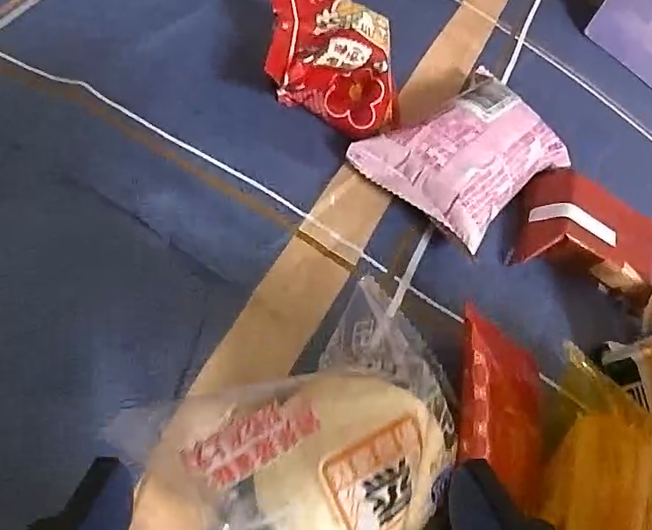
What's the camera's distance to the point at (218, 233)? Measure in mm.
approximately 194mm
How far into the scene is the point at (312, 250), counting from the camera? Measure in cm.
approximately 20.1cm
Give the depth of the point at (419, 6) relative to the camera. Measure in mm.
approximately 307mm
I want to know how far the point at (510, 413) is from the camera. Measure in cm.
approximately 16.9cm
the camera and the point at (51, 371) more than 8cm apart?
yes
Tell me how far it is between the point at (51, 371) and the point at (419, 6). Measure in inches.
approximately 11.3in
